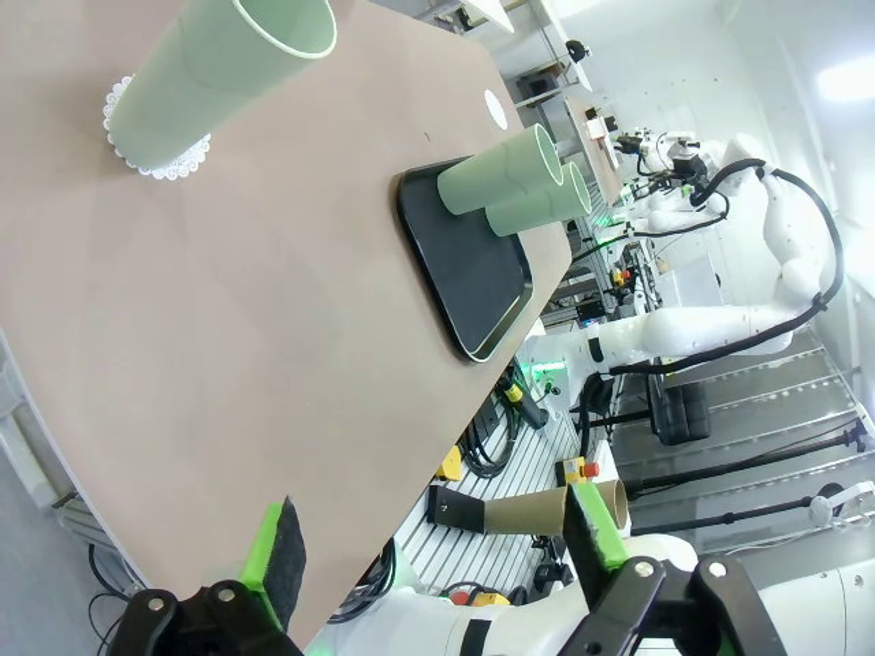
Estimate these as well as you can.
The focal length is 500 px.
> position of the pale green cup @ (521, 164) wrt camera, x right, y down, z forward, units centimetres?
(10.3, -20.6, 58.0)
